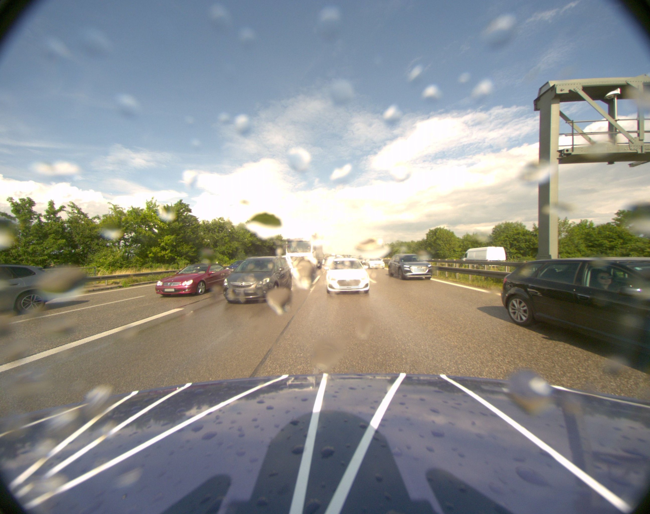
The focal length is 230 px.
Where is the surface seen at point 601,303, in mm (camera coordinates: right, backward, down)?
(3975, -3295, 635)

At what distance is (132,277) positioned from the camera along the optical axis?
16.1 meters

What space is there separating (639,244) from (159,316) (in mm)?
43606

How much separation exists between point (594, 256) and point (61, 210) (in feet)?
186

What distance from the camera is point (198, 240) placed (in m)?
29.2

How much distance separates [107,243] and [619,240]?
56.2 metres

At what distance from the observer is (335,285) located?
8.91 m

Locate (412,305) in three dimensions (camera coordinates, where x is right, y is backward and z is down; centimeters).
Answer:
(279, -737, 149)

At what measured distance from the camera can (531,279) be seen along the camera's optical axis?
490 cm

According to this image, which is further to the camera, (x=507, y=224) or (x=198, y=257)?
(x=507, y=224)

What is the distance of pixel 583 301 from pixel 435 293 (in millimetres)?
6445

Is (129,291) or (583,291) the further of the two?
(129,291)

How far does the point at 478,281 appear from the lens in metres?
11.5

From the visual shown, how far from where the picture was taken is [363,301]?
8.39 meters

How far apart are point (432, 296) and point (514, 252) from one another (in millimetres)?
17469

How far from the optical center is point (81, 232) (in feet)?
62.2

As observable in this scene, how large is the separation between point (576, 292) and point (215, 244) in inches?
1805

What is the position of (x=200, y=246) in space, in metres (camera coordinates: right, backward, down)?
(-16.61, -30.27, -1.70)

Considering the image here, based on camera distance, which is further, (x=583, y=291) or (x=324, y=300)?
(x=324, y=300)

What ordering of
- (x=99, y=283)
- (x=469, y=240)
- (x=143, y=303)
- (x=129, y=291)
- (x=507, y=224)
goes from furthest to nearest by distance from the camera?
(x=469, y=240) > (x=507, y=224) > (x=99, y=283) > (x=129, y=291) > (x=143, y=303)

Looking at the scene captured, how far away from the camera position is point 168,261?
26.0 meters

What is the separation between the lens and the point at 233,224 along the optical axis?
4408cm

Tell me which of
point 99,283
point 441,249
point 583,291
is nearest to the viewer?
point 583,291
